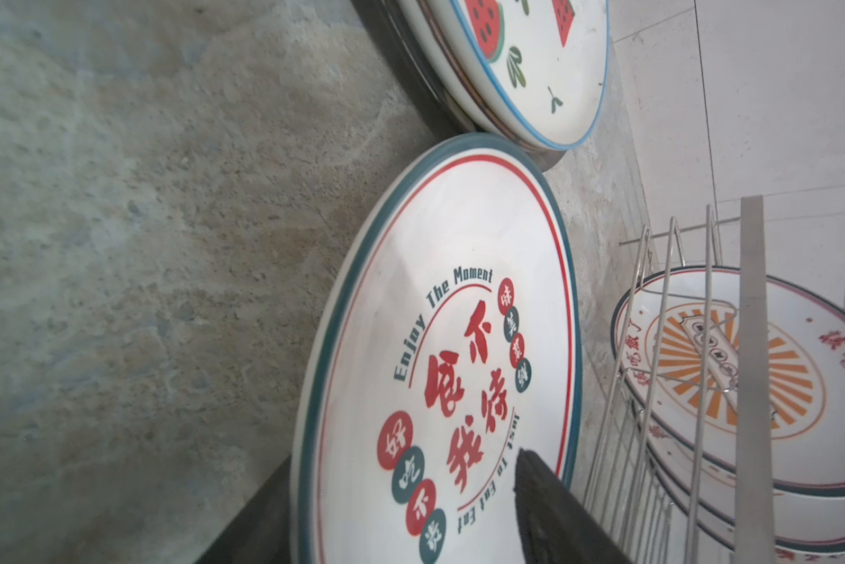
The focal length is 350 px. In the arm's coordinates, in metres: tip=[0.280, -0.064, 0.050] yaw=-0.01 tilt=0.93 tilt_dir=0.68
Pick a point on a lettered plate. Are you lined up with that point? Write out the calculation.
Lettered plate: at (819, 525)
Where the gripper would land if lowered vertically: (360, 449)
Offset right in the picture ~ 0.346 m
Offset up in the picture ~ -0.120 m
Picture right, in the arm's axes = (cos(yaw), sin(yaw)) = (cos(-0.01), sin(-0.01)) = (1.000, -0.010)
Picture up, in the arm's axes = (-sin(yaw), cos(yaw)) = (0.010, 1.000)
Move = offset right * picture right + offset up * picture up = 0.346 * (1.000, -0.010) + (-0.120) * (0.010, 1.000) = (0.345, -0.123) m
Target = tip + move = (0.280, -0.064) + (0.345, -0.123) = (0.625, -0.187) m
Length of the move = sqrt(0.345**2 + (-0.123)**2) = 0.366 m
Lined up (within 0.02 m)? 0.366 >= 0.02, so no
